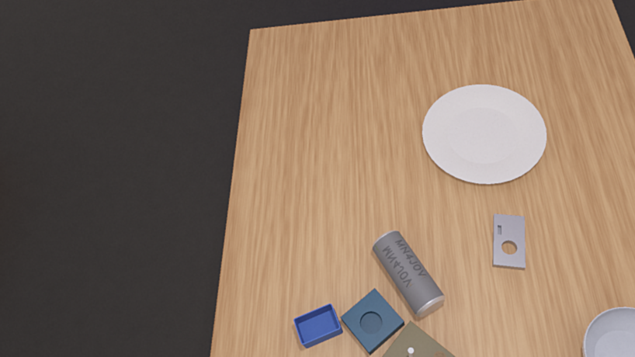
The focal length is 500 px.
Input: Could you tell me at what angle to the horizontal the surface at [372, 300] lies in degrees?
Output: 0
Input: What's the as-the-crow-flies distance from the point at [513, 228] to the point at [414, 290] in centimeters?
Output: 20.2
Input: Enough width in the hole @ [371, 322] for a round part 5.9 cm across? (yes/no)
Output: No.
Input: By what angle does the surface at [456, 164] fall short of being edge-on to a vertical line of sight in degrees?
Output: 77
